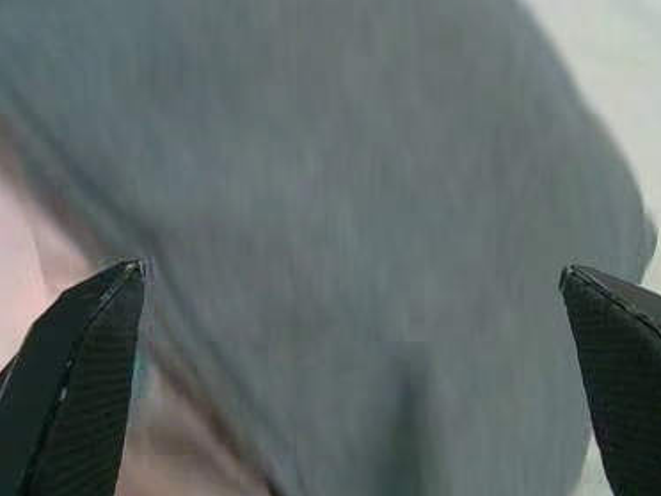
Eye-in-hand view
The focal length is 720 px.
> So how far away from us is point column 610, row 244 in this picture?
260mm
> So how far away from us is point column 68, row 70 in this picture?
165mm
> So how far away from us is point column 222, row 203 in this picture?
177mm
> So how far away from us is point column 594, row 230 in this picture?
250mm
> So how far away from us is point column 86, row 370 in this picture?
84mm
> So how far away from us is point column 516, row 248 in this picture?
214mm
